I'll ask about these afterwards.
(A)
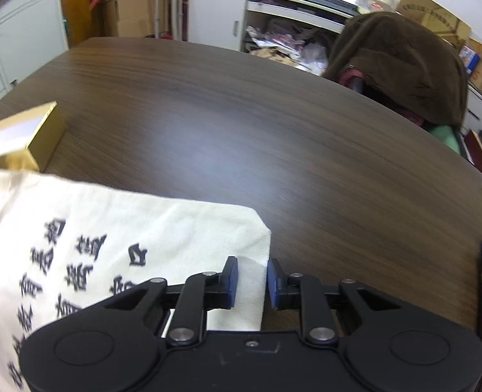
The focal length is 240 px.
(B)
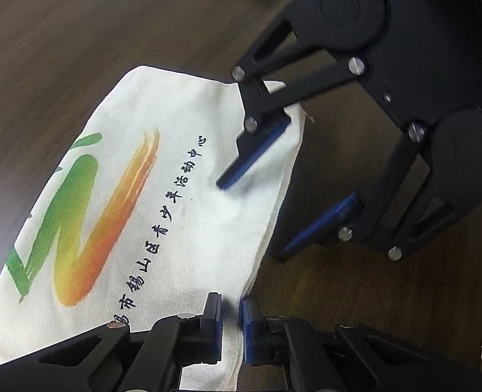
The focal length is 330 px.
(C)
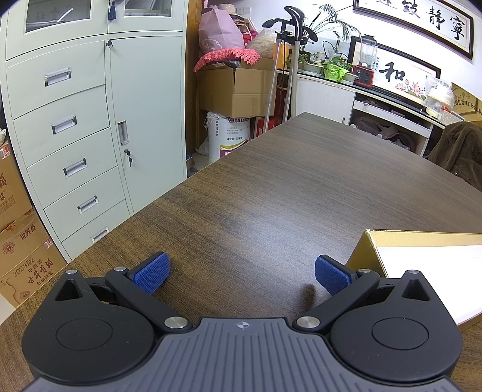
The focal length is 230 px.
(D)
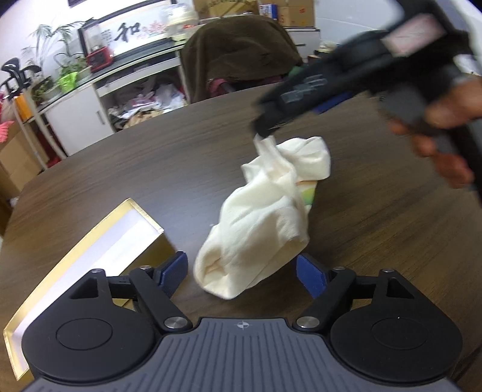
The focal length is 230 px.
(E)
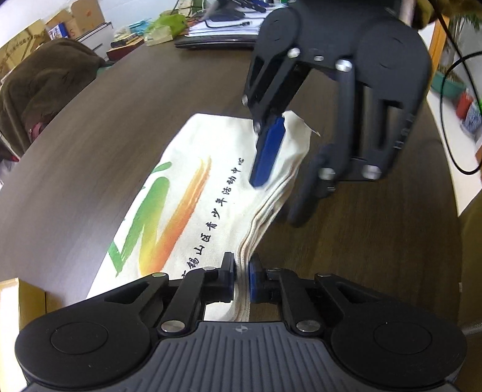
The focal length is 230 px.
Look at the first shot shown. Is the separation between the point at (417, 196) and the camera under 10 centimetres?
no

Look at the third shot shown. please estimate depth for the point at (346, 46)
152.6 centimetres

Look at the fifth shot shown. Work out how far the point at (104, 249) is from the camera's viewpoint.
20.0 centimetres

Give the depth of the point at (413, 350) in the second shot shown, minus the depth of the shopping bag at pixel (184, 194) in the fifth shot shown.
-14.2 centimetres

